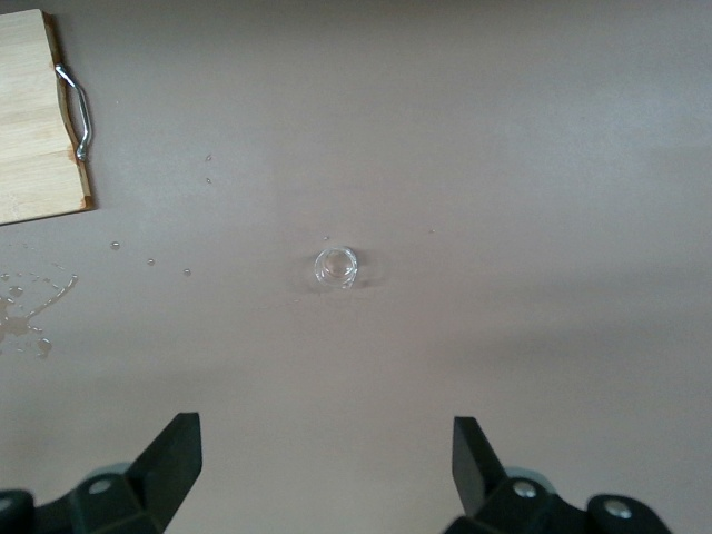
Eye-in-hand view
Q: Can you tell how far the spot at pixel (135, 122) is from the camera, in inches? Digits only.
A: 21.4
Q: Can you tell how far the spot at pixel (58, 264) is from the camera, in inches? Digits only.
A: 22.6
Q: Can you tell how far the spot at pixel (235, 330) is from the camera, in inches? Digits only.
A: 22.6
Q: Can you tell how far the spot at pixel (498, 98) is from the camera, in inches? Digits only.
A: 20.6
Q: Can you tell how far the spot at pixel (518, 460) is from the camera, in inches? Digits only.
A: 23.0
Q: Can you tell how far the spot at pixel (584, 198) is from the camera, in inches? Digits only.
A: 21.1
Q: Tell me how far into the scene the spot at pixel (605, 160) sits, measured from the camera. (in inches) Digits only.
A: 20.8
